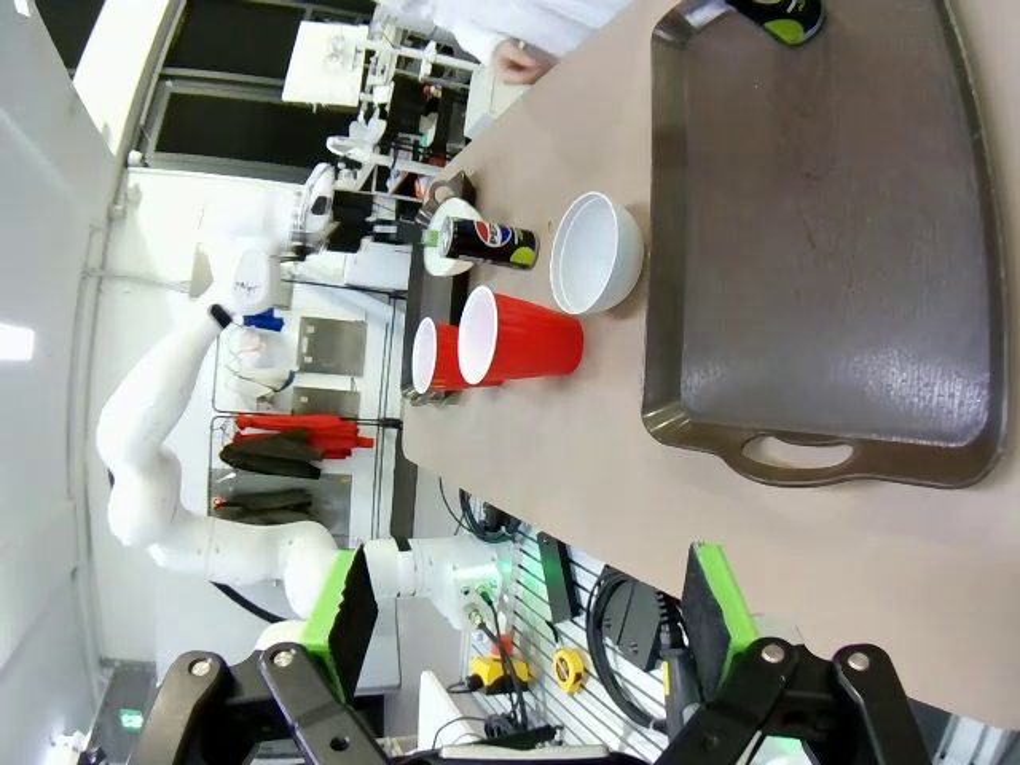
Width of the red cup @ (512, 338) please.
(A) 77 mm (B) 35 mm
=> (A) 77 mm
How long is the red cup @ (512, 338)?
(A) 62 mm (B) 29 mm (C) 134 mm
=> (C) 134 mm
